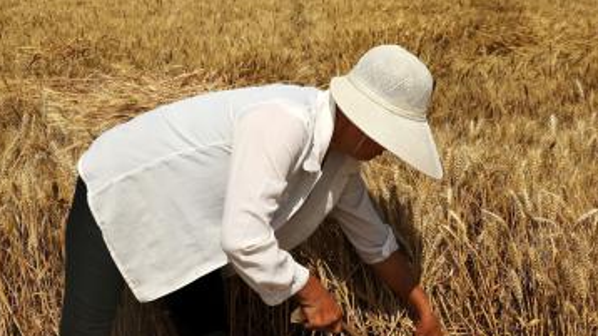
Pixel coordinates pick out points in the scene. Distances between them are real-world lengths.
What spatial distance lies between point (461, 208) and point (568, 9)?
8.76m

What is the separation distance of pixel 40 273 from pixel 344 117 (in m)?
1.15

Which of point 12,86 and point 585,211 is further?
point 12,86

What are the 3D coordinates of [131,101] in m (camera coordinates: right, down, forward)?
(-0.93, -0.37, 4.53)

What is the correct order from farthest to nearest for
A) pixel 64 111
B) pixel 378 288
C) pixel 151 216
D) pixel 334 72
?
pixel 334 72 → pixel 64 111 → pixel 378 288 → pixel 151 216

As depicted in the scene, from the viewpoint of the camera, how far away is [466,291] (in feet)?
8.01

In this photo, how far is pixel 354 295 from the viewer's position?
252 centimetres

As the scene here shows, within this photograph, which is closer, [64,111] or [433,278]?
[433,278]

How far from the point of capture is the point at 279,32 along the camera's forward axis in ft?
26.5

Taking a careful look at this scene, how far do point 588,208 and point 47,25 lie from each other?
7.70 metres

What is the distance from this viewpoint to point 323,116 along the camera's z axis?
2.05 m

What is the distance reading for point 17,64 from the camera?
20.8 feet

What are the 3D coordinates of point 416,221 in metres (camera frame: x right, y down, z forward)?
(0.38, 0.17, 2.57)

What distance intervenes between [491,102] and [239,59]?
2.03 metres

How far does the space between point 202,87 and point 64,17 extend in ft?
18.1

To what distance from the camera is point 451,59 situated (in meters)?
6.55

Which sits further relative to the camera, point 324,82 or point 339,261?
point 324,82

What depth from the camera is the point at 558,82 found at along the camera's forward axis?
5.74m

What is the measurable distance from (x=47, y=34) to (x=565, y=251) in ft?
22.8

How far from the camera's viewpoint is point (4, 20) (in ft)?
32.1

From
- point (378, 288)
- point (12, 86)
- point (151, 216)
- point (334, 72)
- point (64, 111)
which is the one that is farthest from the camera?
point (334, 72)

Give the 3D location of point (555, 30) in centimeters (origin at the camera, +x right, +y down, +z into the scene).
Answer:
(247, -132, 784)

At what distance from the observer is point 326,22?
886 cm
